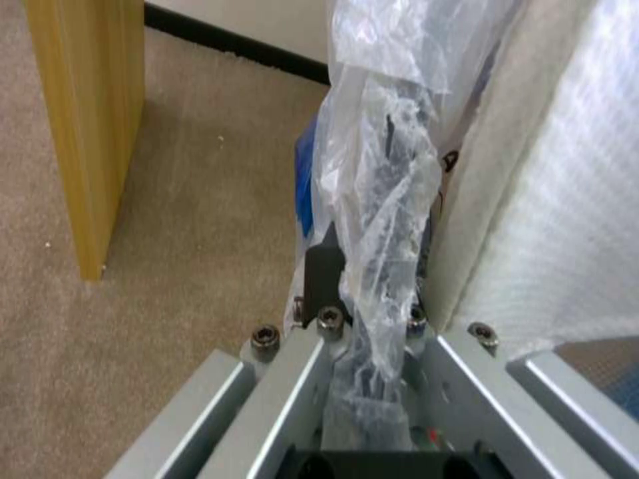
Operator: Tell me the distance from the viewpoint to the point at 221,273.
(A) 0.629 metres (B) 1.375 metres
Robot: (A)
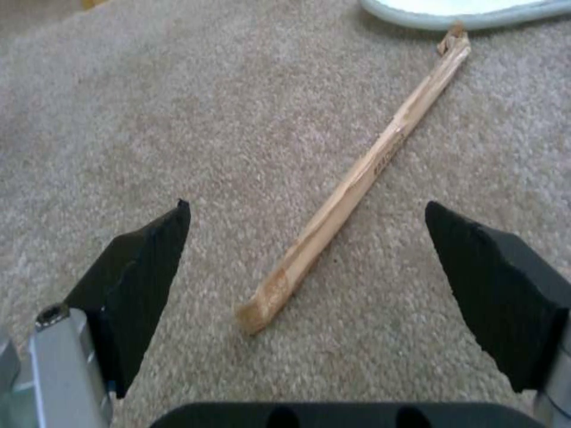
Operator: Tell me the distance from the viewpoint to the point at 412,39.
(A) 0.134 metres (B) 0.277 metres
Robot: (B)
